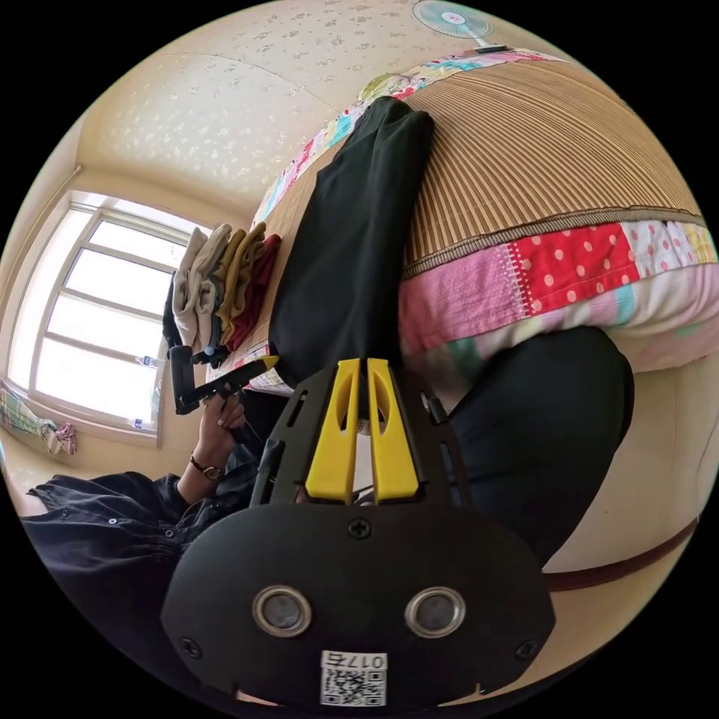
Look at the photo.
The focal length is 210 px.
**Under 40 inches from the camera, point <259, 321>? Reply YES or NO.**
YES.

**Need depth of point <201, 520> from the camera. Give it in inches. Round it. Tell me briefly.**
I'd estimate 8 inches.

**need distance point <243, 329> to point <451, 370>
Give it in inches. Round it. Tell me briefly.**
Roughly 20 inches in a straight line.

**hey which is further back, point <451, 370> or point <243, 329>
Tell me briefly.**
Probably point <243, 329>.

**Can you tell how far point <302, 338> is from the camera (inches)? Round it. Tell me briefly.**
The camera is 11 inches from point <302, 338>.

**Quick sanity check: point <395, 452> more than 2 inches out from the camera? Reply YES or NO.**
YES.

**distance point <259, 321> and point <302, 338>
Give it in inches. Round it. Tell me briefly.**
Roughly 10 inches.

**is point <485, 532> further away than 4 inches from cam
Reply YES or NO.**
NO.

